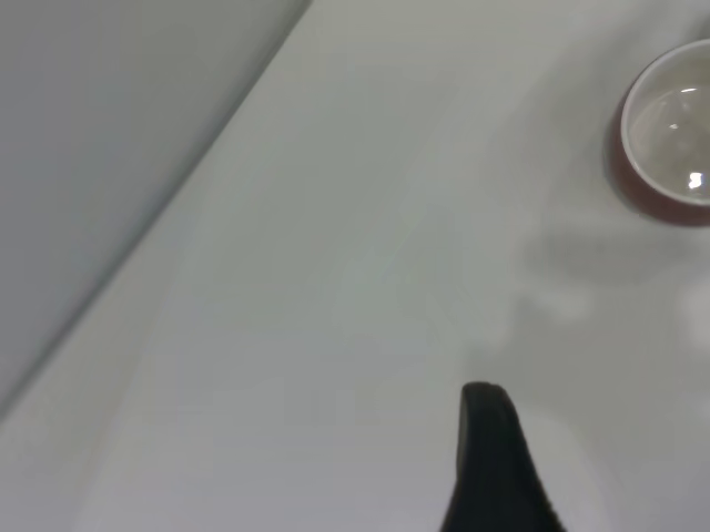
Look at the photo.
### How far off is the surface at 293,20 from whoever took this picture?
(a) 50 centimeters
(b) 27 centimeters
a

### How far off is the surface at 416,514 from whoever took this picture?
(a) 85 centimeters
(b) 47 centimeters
b

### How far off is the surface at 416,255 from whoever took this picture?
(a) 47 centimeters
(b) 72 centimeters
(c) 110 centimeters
a

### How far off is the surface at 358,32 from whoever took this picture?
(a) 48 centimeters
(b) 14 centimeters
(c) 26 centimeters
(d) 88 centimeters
a

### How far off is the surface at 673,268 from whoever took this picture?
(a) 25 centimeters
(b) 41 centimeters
b

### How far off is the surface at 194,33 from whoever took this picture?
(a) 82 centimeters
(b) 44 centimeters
b

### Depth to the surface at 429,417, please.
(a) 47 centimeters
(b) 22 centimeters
a

